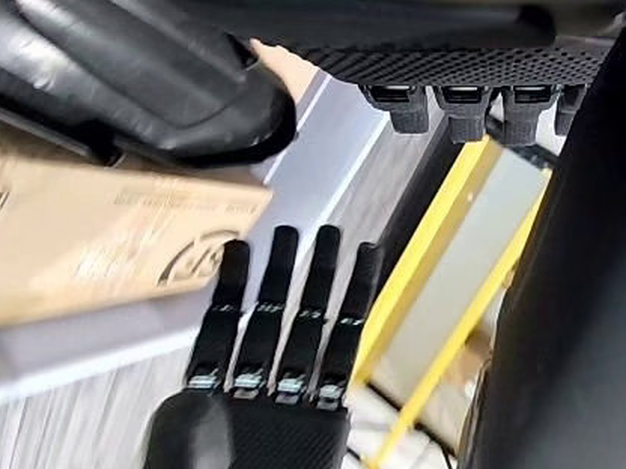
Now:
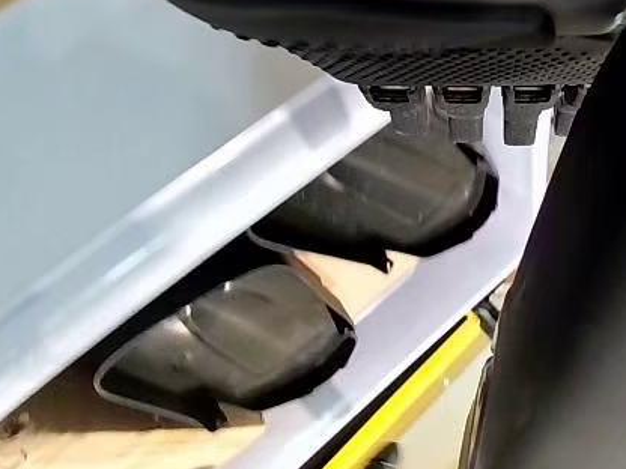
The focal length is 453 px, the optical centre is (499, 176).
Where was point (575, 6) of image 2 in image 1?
on the gripper
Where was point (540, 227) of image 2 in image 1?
on the gripper
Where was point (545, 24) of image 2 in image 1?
on the gripper
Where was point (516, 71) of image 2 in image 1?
on the gripper
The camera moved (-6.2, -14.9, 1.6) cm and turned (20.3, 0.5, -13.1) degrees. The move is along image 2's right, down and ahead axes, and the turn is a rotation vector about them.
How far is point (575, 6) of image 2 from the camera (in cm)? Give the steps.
In image 1: it moves with the camera, so can't triangulate
Depth ≈ 5.6 cm
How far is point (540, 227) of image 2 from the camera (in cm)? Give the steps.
In image 1: it moves with the camera, so can't triangulate
Depth ≈ 6.7 cm
